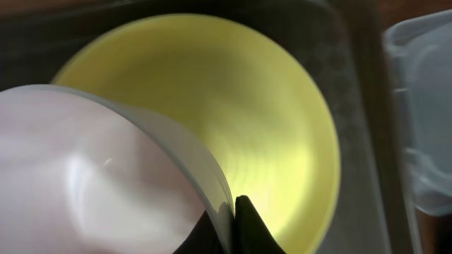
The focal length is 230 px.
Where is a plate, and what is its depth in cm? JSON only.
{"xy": [275, 134], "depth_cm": 15.5}
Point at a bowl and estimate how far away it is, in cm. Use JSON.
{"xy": [92, 177], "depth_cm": 12.7}
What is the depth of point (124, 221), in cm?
12.6
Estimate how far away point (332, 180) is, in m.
0.15
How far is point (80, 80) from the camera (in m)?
0.14
